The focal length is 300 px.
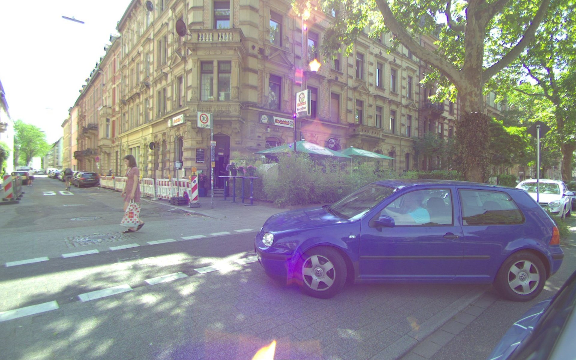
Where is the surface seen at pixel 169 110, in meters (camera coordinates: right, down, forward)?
(-7.74, -4.31, 20.12)

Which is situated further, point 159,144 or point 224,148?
point 159,144

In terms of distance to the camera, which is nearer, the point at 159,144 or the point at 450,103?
the point at 159,144

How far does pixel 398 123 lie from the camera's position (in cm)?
2843

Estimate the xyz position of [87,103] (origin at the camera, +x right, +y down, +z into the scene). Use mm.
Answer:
(-34518, -12421, 52219)

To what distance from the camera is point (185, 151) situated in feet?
59.9

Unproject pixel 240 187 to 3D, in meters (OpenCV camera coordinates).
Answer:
(-2.13, 0.53, 14.58)

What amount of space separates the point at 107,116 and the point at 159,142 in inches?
711

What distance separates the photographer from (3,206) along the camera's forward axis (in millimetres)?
12704

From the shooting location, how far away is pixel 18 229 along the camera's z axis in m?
7.56

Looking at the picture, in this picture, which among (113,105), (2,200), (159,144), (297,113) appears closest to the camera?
(297,113)

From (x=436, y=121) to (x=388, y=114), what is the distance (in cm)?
912

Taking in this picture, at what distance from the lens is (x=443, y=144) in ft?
92.6

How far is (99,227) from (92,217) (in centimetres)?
273

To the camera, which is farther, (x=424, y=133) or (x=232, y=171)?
(x=424, y=133)

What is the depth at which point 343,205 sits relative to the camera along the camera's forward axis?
14.4 ft

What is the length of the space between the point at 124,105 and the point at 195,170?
18.6m

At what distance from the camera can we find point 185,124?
18.3 meters

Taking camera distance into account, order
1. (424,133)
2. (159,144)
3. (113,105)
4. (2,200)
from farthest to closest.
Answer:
(113,105) > (424,133) > (159,144) > (2,200)

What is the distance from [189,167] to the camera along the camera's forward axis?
17450 mm

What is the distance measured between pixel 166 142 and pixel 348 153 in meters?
12.3

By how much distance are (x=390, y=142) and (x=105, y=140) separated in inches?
1261

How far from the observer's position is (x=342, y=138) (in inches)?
905
